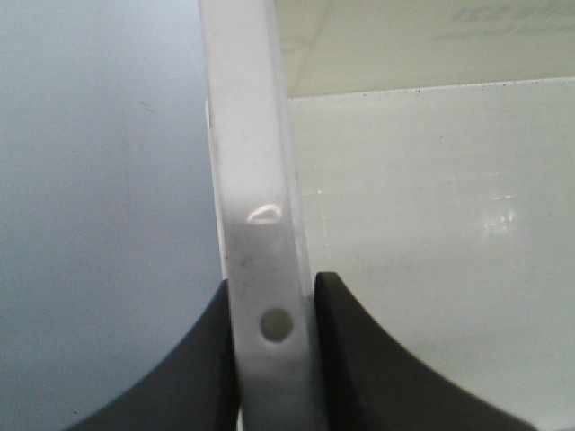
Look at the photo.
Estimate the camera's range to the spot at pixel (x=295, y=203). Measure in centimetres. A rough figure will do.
Approximately 9 centimetres
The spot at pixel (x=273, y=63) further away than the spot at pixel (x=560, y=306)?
No
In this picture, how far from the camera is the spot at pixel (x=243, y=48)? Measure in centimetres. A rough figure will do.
Approximately 10 centimetres
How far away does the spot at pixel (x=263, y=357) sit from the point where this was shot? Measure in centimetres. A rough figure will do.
Approximately 9 centimetres
